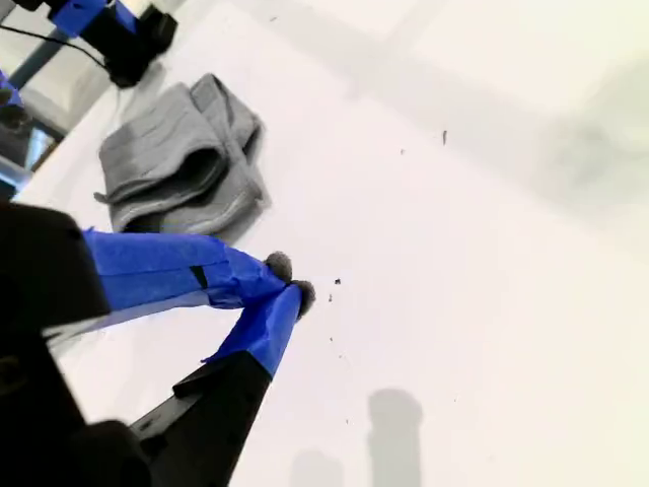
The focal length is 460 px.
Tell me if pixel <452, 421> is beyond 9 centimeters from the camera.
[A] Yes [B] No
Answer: A
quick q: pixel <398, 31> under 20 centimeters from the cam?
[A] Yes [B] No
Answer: B
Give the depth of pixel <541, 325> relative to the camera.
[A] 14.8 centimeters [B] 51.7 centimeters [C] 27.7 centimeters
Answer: A
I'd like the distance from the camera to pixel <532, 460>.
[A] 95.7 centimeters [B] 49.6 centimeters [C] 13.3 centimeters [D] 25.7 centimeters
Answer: C
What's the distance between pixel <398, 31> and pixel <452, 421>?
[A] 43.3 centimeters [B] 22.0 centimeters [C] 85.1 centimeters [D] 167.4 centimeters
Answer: B
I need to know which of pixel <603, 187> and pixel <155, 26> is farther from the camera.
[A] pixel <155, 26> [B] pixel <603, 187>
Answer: A
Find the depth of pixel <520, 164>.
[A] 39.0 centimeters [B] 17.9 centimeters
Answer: B
